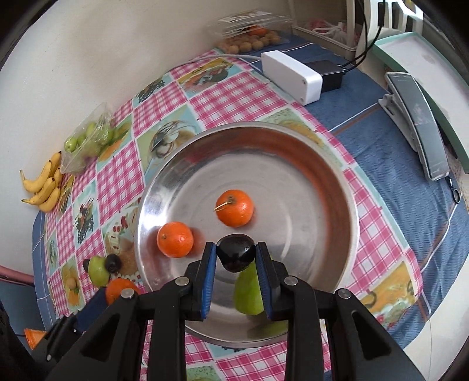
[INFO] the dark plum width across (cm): 3
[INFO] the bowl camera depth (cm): 19
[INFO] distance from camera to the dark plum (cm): 12
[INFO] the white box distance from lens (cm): 19
